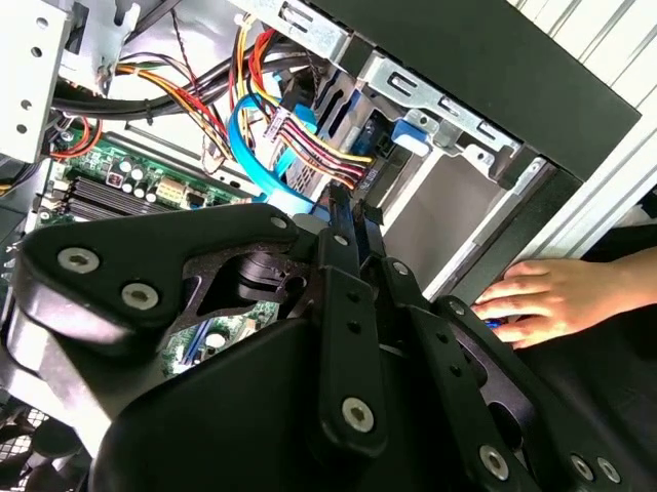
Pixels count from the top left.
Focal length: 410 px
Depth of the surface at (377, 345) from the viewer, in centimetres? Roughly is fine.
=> It's 8 cm away.
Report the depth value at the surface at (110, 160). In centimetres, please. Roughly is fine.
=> About 31 cm.
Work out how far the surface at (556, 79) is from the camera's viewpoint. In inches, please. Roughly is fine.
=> Maybe 6 in.
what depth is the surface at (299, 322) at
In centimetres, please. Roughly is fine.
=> That's 9 cm.
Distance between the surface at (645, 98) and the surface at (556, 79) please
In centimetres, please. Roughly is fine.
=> Looks like 29 cm.
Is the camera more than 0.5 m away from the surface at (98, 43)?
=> no
